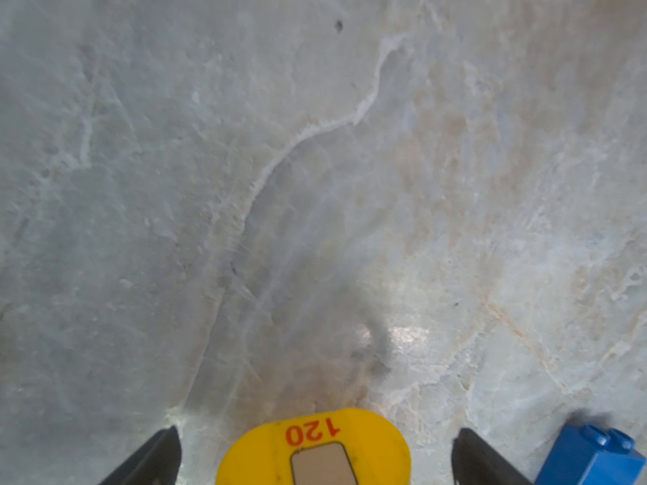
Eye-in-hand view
**Question:** If you guide a person facing the camera toward the blue brick at (588,476) by clock directions, with 12 straight ahead, is it closer to 3 o'clock or 9 o'clock?
**Answer:** 9 o'clock.

**Question:** A person stands across from the camera looking straight at it. To that person, is the yellow brick at (313,476) on the left or right side of the blue brick at (588,476)?
**Answer:** Right.

**Question:** In a depth map coloured red for near and blue for far, would the blue brick at (588,476) be redder than the yellow brick at (313,476)?
**Answer:** No.

**Question:** Which would a tape measure from the camera show a smaller reading for, the blue brick at (588,476) or the yellow brick at (313,476)?
**Answer:** The yellow brick.

